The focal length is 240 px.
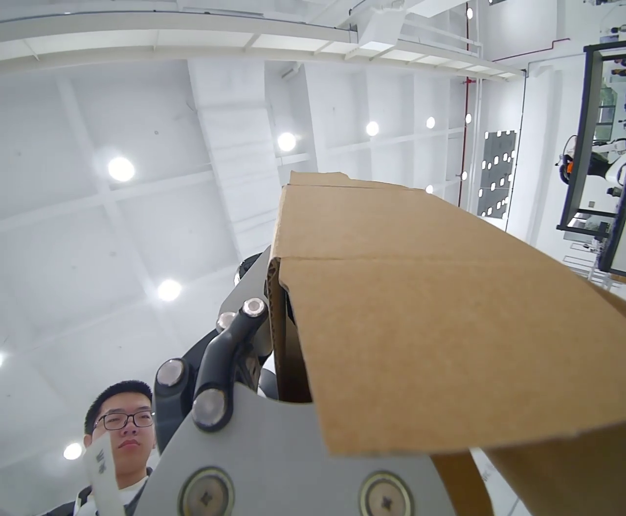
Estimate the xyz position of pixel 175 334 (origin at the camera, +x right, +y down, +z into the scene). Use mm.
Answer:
(-2225, 1433, 4078)

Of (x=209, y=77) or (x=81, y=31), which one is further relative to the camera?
(x=209, y=77)

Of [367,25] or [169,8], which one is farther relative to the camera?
[367,25]

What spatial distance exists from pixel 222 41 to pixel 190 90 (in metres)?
0.84

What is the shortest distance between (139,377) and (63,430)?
141.7 cm

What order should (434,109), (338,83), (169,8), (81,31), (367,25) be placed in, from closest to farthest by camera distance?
1. (81,31)
2. (169,8)
3. (367,25)
4. (338,83)
5. (434,109)

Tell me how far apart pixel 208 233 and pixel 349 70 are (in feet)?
13.15

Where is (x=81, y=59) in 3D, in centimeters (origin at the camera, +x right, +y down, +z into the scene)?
(-267.2, -236.6, 255.1)

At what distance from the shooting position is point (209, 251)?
13.243 feet

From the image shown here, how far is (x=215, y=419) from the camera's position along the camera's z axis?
0.184 feet

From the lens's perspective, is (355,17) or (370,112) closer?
(355,17)

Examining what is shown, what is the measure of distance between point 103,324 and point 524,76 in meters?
9.68

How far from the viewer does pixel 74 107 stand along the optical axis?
2702mm

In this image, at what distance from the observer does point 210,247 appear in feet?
13.19

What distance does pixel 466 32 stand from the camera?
5.10 meters

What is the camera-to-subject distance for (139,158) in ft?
10.66

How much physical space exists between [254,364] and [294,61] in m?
5.36

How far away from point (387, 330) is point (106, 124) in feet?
14.04

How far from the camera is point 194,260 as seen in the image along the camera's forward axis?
394.9cm

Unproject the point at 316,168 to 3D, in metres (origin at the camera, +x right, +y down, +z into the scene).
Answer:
(0.239, -1.543, 4.278)

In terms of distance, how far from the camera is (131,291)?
3.57 meters

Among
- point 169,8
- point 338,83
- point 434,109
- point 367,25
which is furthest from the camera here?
point 434,109

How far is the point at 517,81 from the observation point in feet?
15.85
